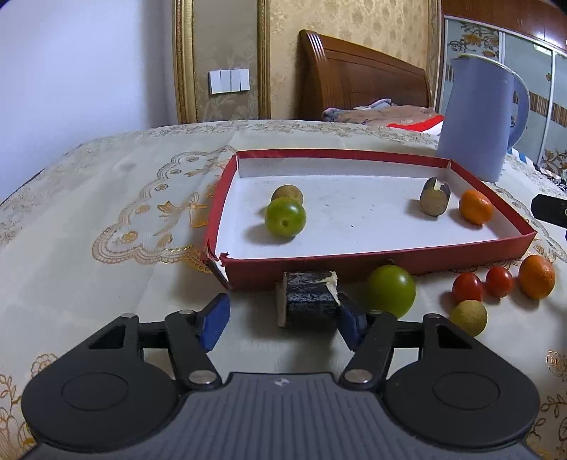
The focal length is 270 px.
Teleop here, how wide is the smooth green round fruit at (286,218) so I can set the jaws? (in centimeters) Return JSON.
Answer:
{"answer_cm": 3.3}
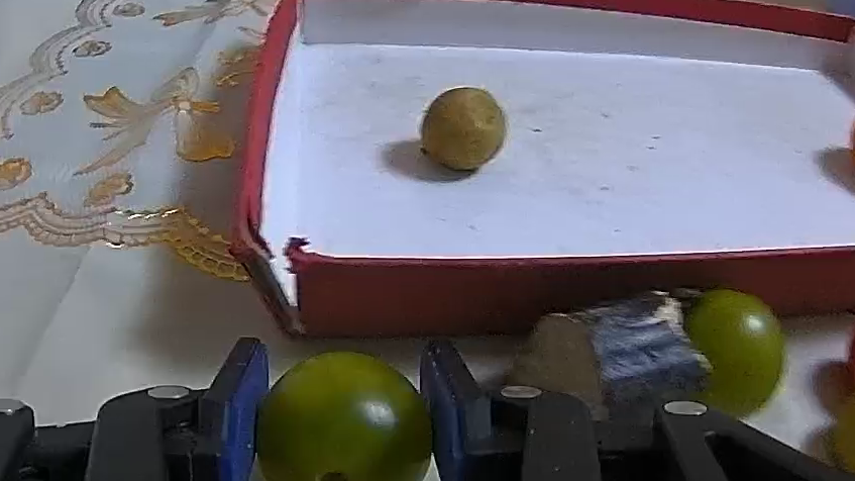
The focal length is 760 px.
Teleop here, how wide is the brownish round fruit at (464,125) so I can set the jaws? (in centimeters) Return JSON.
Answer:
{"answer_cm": 2.9}
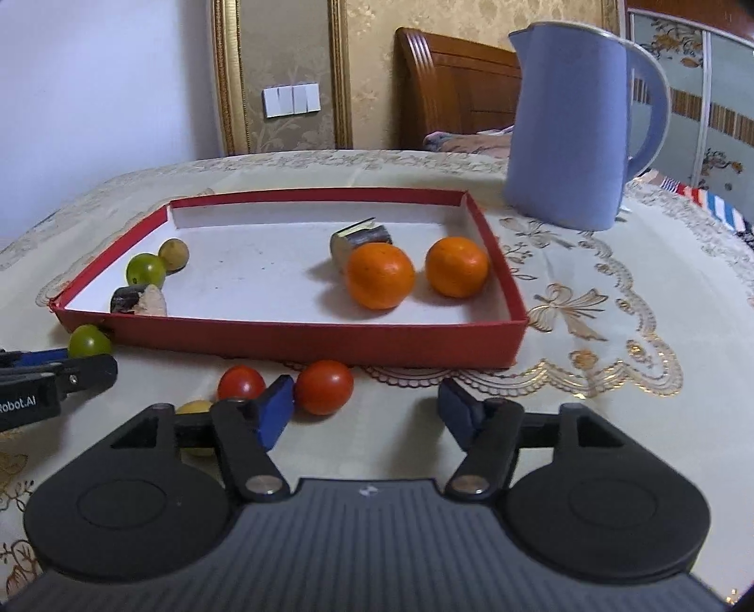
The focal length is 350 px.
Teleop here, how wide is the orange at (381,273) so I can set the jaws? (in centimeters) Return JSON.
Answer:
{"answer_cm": 4.2}
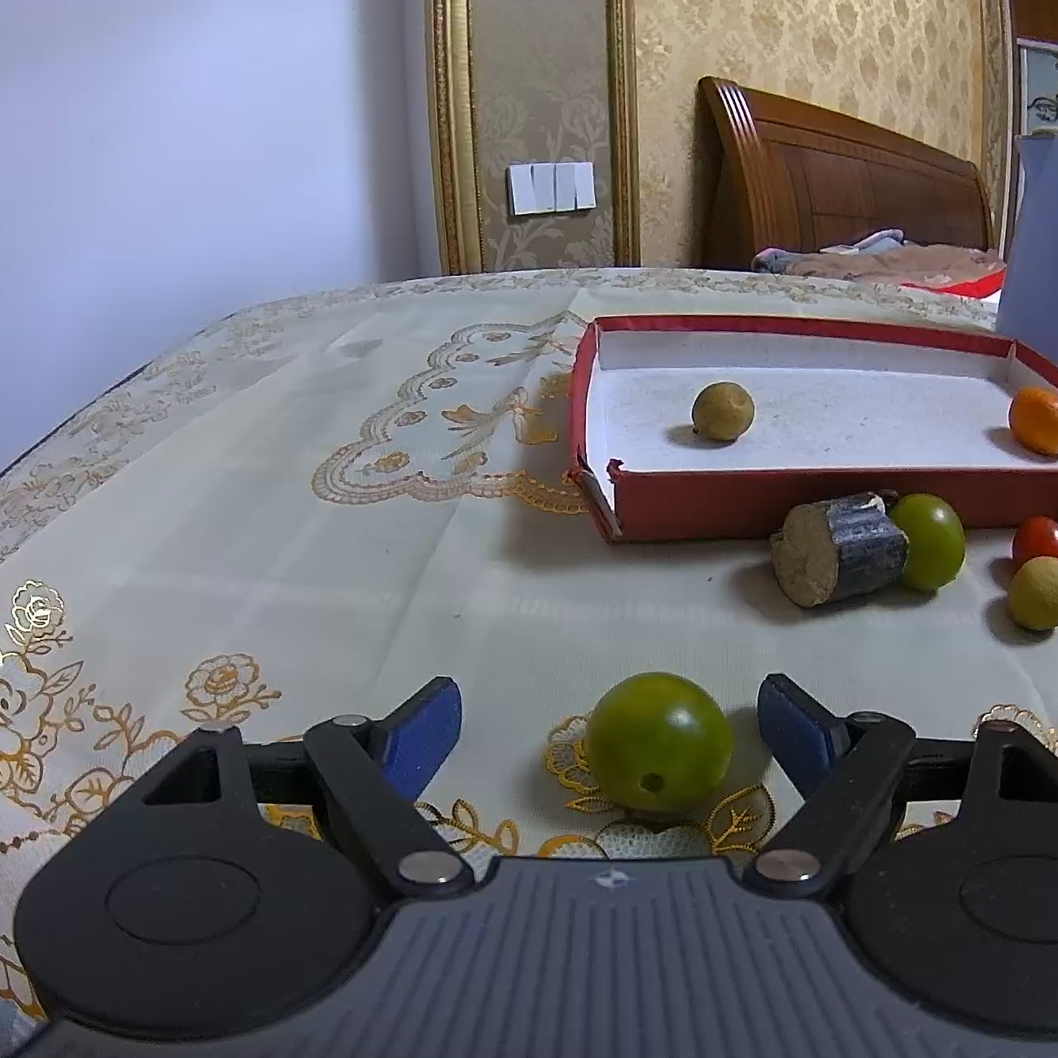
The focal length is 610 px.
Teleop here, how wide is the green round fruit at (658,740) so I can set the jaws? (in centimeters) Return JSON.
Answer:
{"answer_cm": 3.4}
